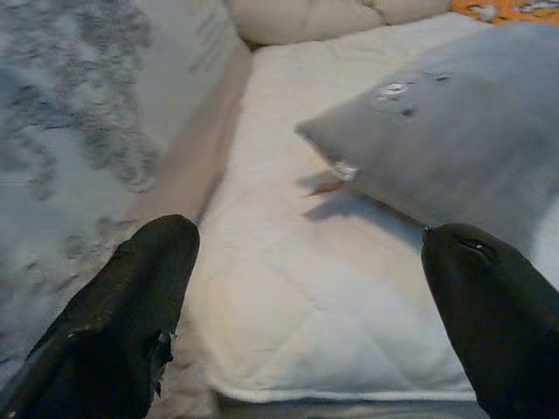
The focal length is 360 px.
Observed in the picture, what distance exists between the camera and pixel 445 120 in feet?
1.068

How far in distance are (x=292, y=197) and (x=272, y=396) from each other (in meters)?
0.242

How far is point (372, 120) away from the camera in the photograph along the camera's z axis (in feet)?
1.189

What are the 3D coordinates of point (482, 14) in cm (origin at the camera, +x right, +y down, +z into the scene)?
(55.1, -54.4, 98.2)

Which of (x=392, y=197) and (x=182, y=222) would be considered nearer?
(x=182, y=222)

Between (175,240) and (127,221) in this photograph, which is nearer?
(175,240)

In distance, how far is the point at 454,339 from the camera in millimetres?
85

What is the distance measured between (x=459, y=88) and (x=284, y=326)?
280 millimetres

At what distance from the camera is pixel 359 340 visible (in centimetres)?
33.0

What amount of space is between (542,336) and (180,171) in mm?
466

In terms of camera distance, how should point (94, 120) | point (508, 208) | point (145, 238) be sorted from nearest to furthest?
point (145, 238) < point (508, 208) < point (94, 120)

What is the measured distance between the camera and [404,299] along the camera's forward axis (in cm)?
34.3

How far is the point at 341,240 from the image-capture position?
40.2 cm

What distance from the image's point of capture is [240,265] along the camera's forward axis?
15.78 inches

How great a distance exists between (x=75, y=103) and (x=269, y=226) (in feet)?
0.787

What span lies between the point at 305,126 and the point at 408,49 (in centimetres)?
60.9

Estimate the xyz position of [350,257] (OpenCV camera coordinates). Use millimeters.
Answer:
(73, 49, 382)

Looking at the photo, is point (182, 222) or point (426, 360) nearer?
point (182, 222)

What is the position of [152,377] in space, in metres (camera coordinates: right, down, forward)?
(-0.026, 0.034, 0.073)

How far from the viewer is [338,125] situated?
38.8 cm

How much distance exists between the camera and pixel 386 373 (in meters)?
0.323

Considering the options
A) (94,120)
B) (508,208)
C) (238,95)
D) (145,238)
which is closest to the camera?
(145,238)

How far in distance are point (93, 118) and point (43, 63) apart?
0.060m
